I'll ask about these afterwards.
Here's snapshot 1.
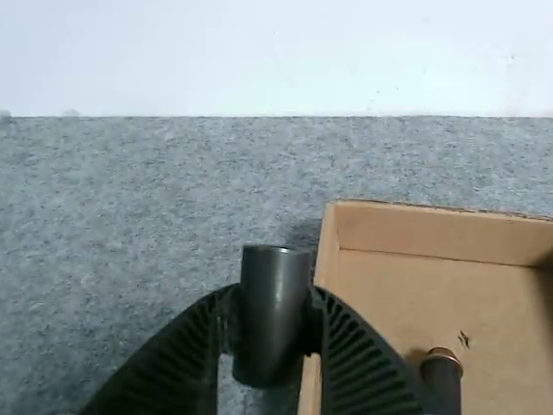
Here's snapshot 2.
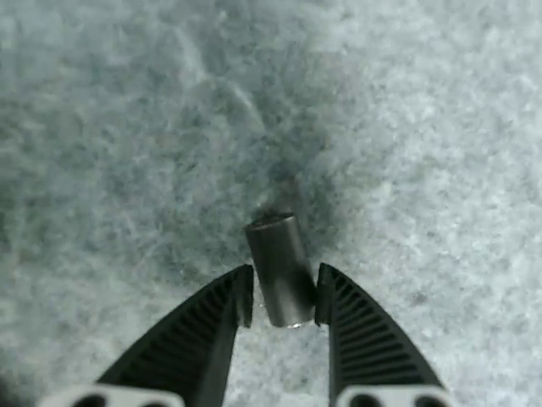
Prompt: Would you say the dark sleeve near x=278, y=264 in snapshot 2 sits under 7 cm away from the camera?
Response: nope

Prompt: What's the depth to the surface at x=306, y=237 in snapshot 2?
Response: 13.2 cm

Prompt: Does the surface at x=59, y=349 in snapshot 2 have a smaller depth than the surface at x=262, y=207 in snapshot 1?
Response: yep

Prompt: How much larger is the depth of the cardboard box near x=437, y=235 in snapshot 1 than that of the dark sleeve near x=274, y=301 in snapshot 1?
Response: 14.6 cm

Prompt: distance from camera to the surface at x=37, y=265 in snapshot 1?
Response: 28.1 cm

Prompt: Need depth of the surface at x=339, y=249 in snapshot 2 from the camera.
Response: 13.5 cm

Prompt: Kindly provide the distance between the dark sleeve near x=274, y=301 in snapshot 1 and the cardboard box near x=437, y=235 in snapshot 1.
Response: 17.6 cm

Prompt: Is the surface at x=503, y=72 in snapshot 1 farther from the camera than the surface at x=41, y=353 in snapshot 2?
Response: yep

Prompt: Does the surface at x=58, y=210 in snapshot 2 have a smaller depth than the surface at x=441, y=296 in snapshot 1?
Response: yep

